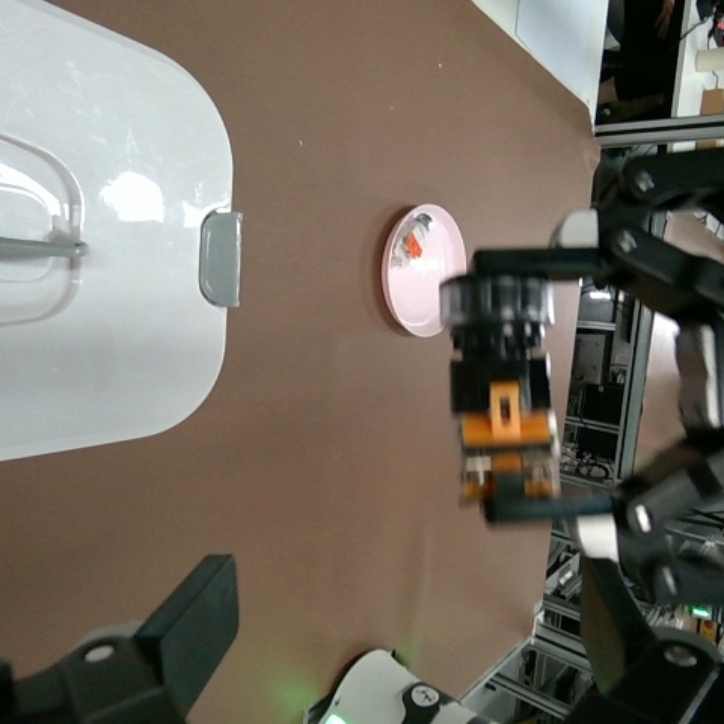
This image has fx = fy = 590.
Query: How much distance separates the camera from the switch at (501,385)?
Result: Close to 187 mm.
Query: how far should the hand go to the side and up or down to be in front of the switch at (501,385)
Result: You'd go 28 mm to the right and 55 mm up.
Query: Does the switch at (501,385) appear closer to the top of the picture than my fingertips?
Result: Yes.
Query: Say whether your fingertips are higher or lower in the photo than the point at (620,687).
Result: The fingertips are higher in the photo.
